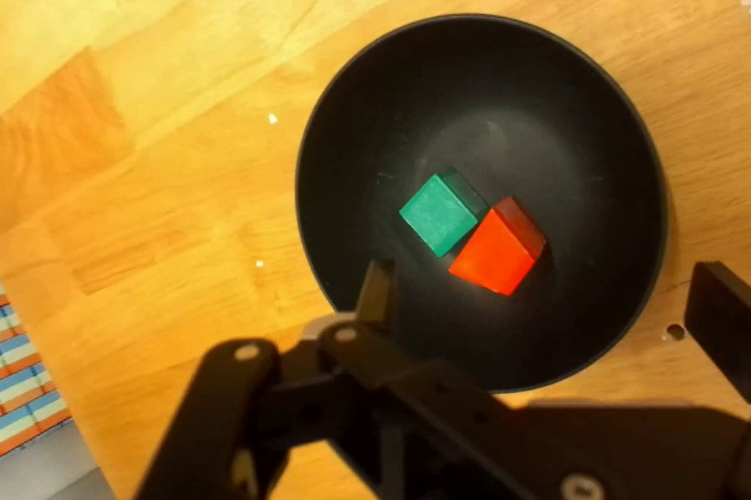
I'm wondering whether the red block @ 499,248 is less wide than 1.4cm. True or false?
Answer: False.
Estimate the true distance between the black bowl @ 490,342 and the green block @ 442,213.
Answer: 7.2cm.
